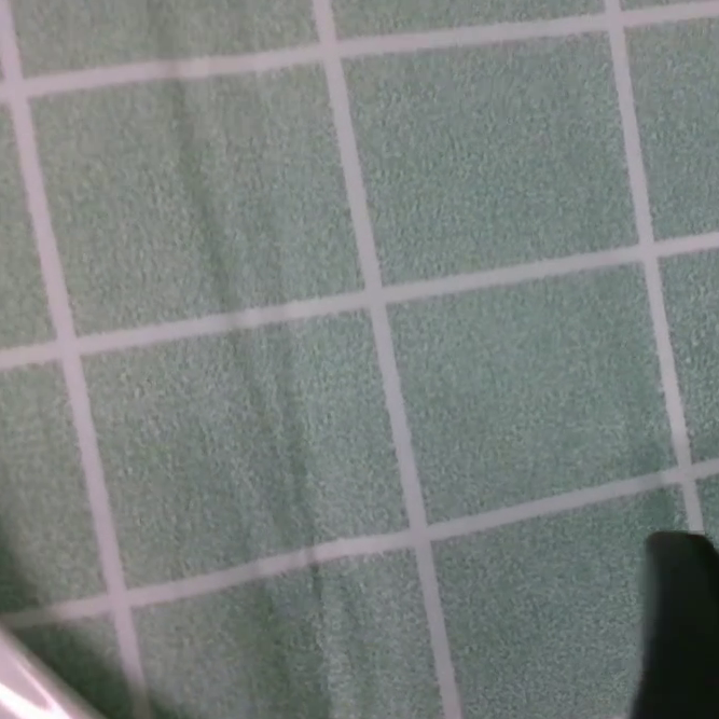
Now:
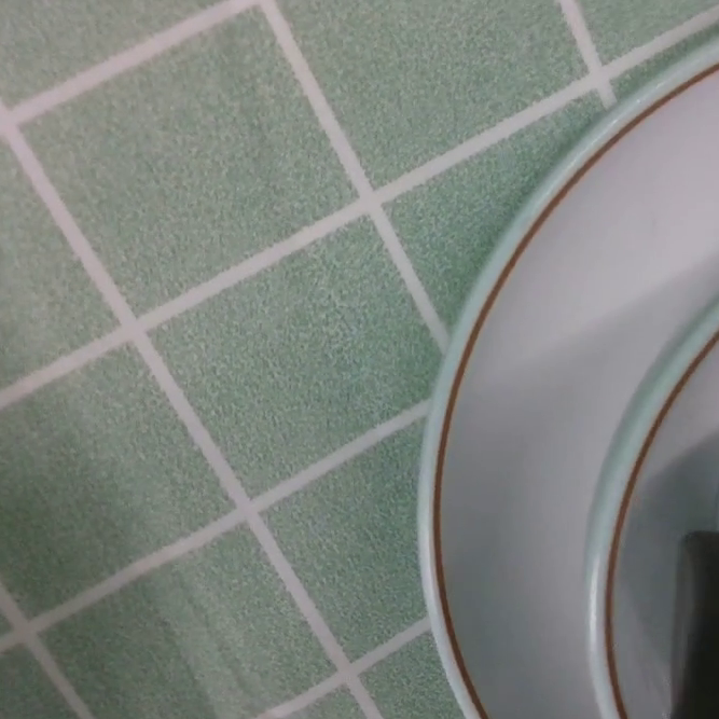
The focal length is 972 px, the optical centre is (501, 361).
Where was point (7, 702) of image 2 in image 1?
out of view
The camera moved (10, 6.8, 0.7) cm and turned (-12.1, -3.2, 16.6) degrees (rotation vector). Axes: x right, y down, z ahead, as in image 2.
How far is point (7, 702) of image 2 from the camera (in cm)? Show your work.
Match in image 1: out of view, so can't triangulate
Estimated depth ≈ 18.0 cm
